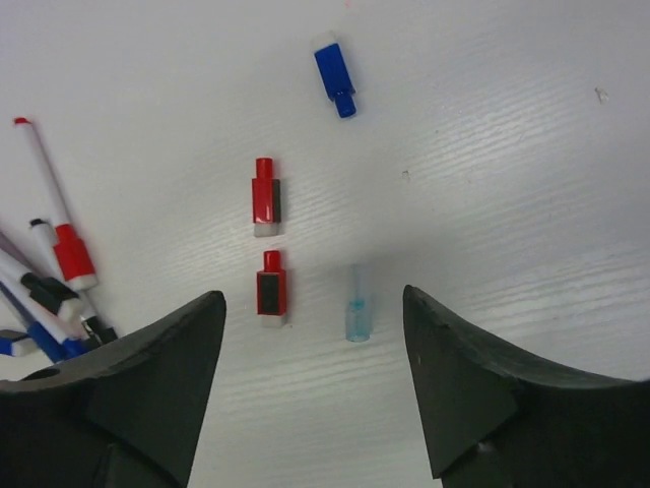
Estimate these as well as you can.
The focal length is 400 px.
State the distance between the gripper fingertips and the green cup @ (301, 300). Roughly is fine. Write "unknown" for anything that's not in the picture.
unknown
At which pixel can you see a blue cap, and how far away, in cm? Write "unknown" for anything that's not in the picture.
(335, 76), 19 cm
